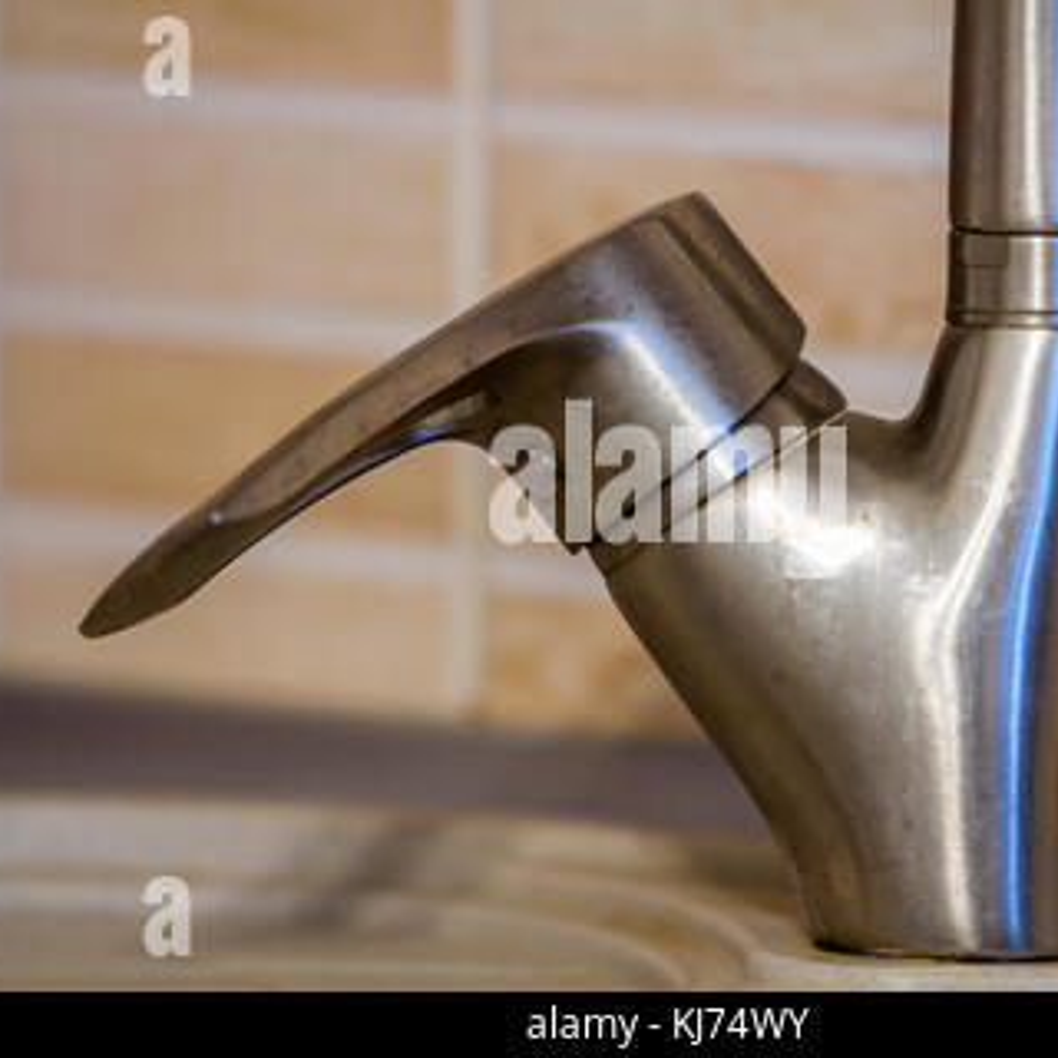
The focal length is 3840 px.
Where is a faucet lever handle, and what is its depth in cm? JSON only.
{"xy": [517, 368], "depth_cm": 62.1}
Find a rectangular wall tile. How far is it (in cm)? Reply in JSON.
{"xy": [239, 636], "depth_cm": 80.3}
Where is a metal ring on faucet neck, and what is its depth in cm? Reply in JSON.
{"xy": [1036, 279], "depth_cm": 62.1}
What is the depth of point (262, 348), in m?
0.79
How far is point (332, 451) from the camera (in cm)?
61.6
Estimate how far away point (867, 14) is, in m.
0.74
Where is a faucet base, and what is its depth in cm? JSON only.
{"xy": [934, 656], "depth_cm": 61.9}
